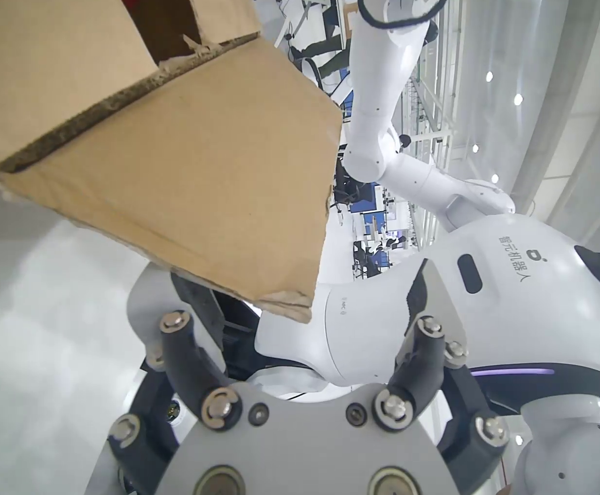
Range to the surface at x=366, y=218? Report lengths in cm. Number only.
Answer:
537.3
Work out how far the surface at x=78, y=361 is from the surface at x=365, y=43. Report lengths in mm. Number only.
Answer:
454
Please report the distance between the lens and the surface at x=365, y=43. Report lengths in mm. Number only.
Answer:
271
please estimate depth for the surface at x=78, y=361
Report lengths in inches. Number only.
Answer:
7.9
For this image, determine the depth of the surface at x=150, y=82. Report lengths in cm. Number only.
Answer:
11.7
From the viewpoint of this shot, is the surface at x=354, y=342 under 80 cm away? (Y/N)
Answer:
Y
